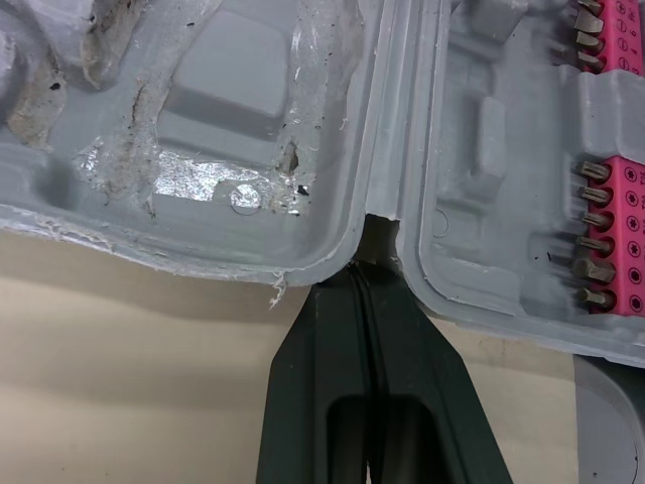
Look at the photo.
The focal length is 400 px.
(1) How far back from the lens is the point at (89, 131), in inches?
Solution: 3.6
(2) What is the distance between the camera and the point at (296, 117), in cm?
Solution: 10.6
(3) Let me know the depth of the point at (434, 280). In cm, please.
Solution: 8.6
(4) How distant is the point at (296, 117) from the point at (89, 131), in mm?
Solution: 50
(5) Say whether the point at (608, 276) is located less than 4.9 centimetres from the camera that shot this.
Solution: no
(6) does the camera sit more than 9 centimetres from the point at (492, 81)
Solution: yes
